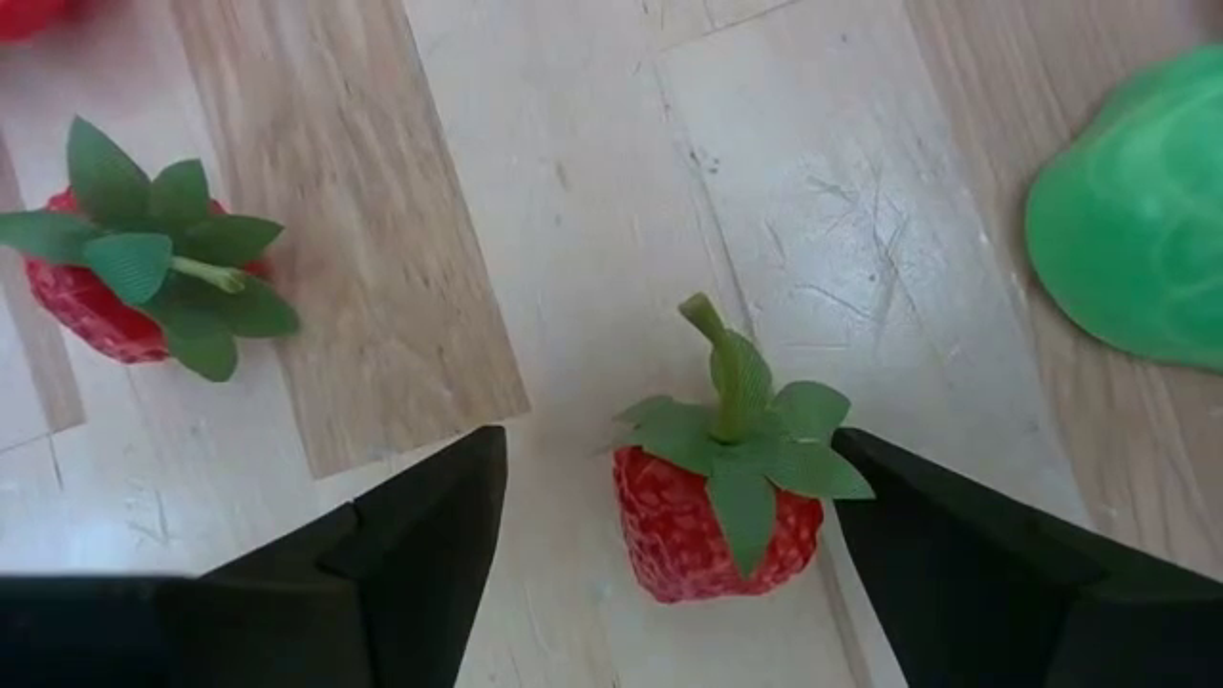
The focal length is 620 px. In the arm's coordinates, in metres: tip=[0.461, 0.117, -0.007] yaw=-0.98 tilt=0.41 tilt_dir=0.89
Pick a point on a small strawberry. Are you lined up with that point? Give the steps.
Small strawberry: at (721, 499)
Where the gripper would land: (673, 451)
Offset right in the image ~ 0.007 m
Offset up in the image ~ -0.002 m
Image right, in the arm's axes = (cos(yaw), sin(yaw)) = (cos(-0.98), sin(-0.98)) = (0.557, -0.830)
Image up, in the arm's axes = (-sin(yaw), cos(yaw)) = (0.830, 0.557)
Move = offset right * image right + offset up * image up = 0.007 * (0.557, -0.830) + (-0.002) * (0.830, 0.557) = (0.002, -0.007) m
Goal = tip + move = (0.461, 0.117) + (0.002, -0.007) = (0.463, 0.110) m
Distance to move = sqrt(0.002**2 + (-0.007)**2) = 0.007 m
Lined up (within 0.02 m)? 0.007 < 0.02, so yes
